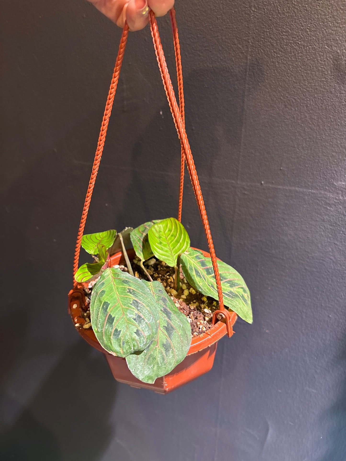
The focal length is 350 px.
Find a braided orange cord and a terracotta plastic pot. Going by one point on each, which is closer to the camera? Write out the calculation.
Braided orange cord: at (186, 147), depth ≈ 25.2 cm
Terracotta plastic pot: at (180, 371), depth ≈ 31.3 cm
Comparison: 25.2 < 31.3
Closer: braided orange cord
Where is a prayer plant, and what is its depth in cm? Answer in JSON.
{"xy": [148, 302], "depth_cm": 27.7}
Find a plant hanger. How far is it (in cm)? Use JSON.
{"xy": [184, 149], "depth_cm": 25.3}
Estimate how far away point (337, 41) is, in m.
0.343
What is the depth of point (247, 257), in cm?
45.0
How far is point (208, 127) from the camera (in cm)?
41.2
